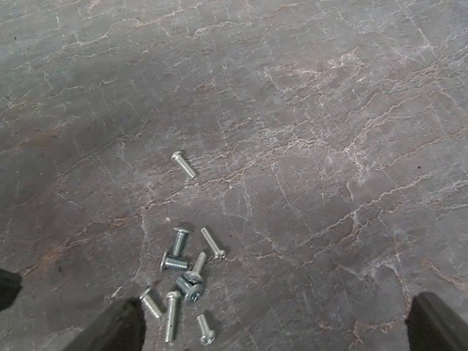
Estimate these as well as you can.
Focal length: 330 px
**How far to the side of the end effector does the stubby screw at pixel x=178, y=159 lie? Use a full sentence.**
In the left-right direction, the stubby screw at pixel x=178, y=159 is displaced from the claw by 7.0 centimetres left.

**What depth does the camera see the stubby screw at pixel x=178, y=159 at? Use a full sentence.**
The distance between the camera and the stubby screw at pixel x=178, y=159 comes out to 23.5 centimetres.

